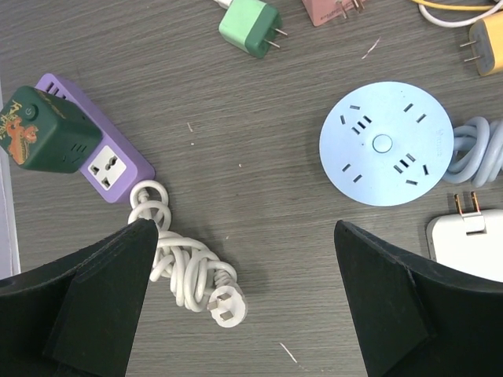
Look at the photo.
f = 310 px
If this photo were mirrored left to right, would the purple power strip end up on the left half?
A. yes B. no
Answer:
B
Suppose the yellow plug slid a tiny bit right within the picture. Would its on-screen distance from the dark green adapter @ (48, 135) grow?
A. yes B. no
Answer:
A
From the camera's view, would pushing the yellow plug on its right side make it slide toward the dark green adapter?
A. no B. yes
Answer:
B
Were the photo printed and hung upside down on a wall, which of the dark green adapter or the yellow plug would be seen nearer the ceiling?
A. the dark green adapter B. the yellow plug
Answer:
A
If a printed copy of the photo were rotated by 180 degrees once, where would the purple power strip be, right or left?
A. right B. left
Answer:
A
